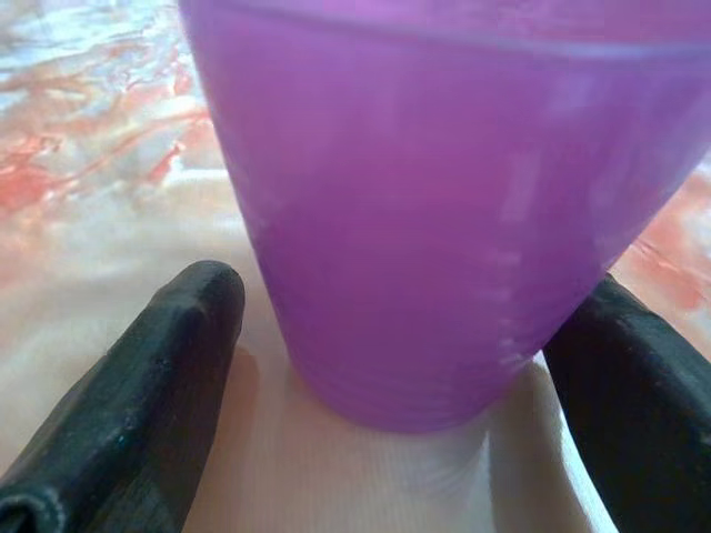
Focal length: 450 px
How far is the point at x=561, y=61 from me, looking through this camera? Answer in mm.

68 mm

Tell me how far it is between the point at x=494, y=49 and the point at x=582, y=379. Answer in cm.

5.6 cm

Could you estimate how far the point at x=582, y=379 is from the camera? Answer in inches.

3.0 in

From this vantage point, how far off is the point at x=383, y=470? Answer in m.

0.088 m

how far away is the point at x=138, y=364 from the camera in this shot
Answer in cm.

6.2 cm

